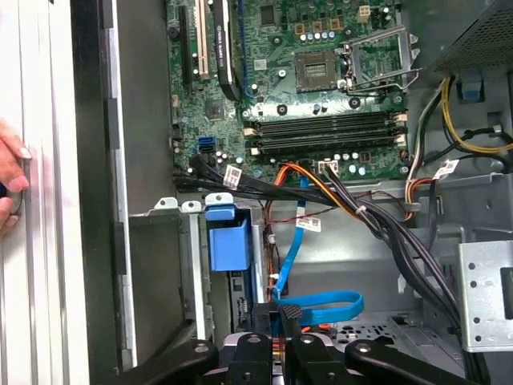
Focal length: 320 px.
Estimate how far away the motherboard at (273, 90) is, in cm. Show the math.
Physical span ~ 25.1 cm
Edges: (171, 90), (405, 90)
Span in the image = 405 - 171 = 234 px
Distance from the camera = focal length * physical span / span in the image = 320 * 25.1 / 234 = 34.3 cm
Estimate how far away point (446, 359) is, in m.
0.248
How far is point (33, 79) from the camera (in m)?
0.394
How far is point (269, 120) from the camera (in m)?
0.343
